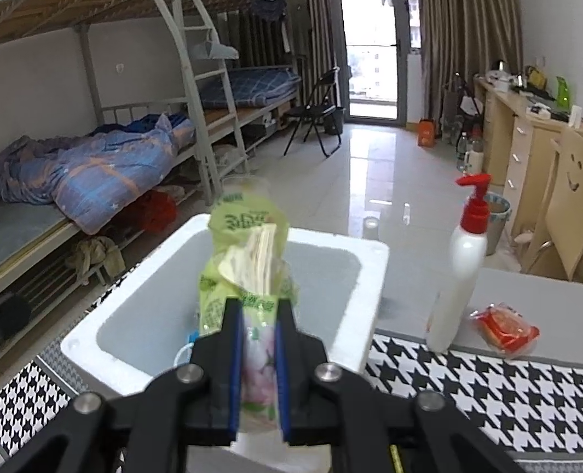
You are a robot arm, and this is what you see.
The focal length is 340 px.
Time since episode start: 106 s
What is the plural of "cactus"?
The plural of "cactus" is "cacti" or "cactuses".
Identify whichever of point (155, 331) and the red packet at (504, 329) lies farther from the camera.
The red packet at (504, 329)
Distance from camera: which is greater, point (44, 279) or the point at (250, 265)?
Point (44, 279)
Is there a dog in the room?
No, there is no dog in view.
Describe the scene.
A dark gripper holds a green and pink package over a white box on a black-and-white checkered surface. A white bottle with a red top and a small red packet are to the right. Behind them is a room with bunk beds, a desk, chairs and a bright glass door.
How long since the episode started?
106 seconds
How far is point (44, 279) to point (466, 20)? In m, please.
4.127 metres
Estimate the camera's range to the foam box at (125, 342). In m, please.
0.210 metres
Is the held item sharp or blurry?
The item held by the gripper looks blurry.
